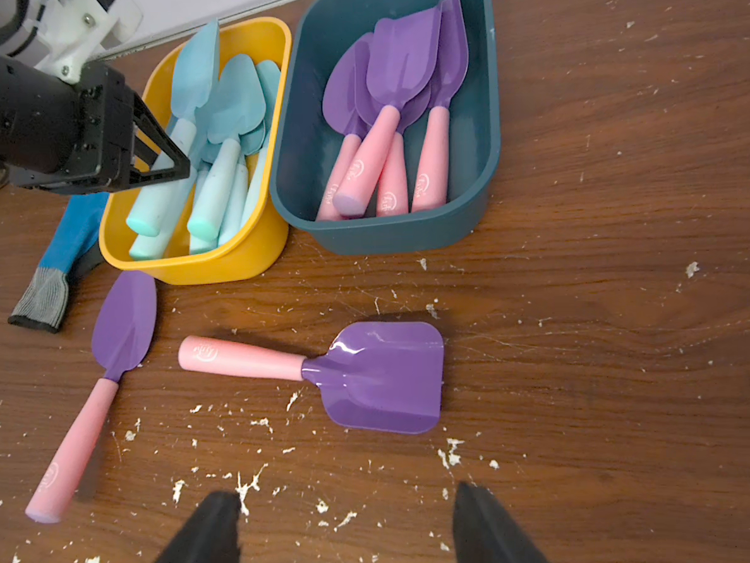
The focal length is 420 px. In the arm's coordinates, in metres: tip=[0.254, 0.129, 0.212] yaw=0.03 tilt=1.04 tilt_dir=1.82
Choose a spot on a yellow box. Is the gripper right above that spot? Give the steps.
Yellow box: at (259, 37)
Spot straight below the gripper: (449, 534)
Gap right in the image ≈ -0.122 m
Gap up in the image ≈ 0.400 m
Image right, in the arm's axes = (cos(yaw), sin(yaw)) = (cos(0.03), sin(0.03)) = (1.000, 0.030)
Image up, in the arm's axes = (-sin(yaw), cos(yaw)) = (-0.030, 1.000)
Move = gap right * image right + gap up * image up = -0.122 * (1.000, 0.030) + 0.400 * (-0.030, 1.000) = (-0.134, 0.396) m
New position = tip + move = (0.254, 0.129) + (-0.134, 0.396) = (0.120, 0.525) m
Distance to move = sqrt((-0.134)^2 + 0.396^2) = 0.418 m
Lined up (within 0.02 m)? 0.418 >= 0.02, so no
